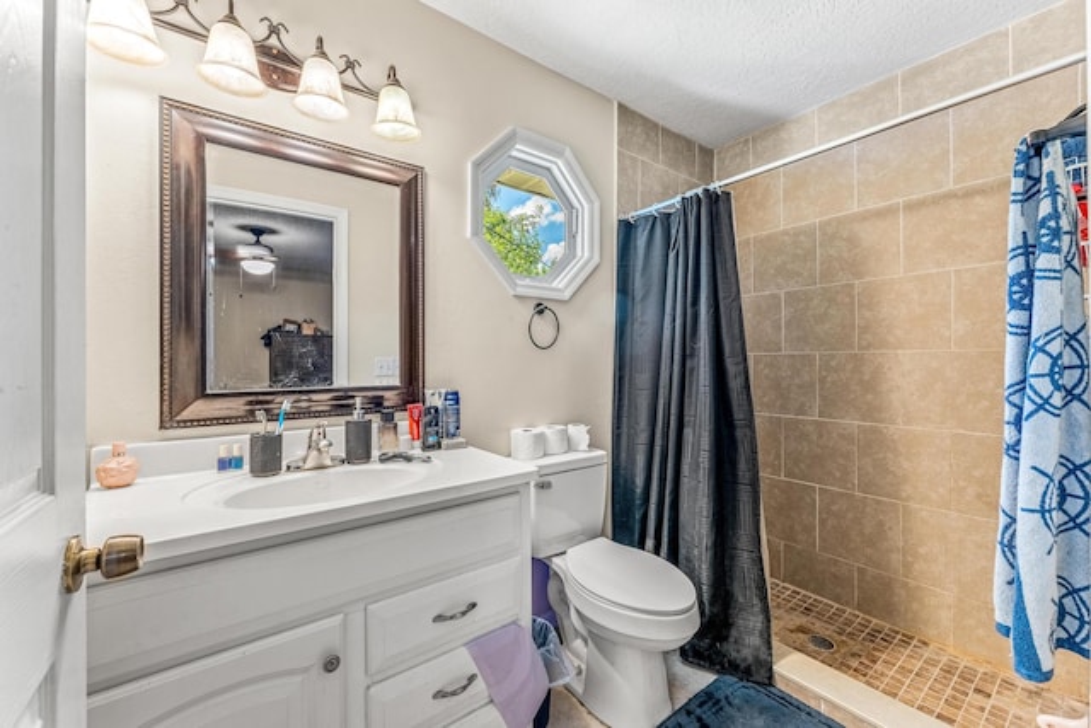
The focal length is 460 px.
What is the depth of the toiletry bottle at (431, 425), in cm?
152.5
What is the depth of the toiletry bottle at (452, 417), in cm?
157.6
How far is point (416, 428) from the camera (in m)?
1.507
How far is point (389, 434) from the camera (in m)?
1.477
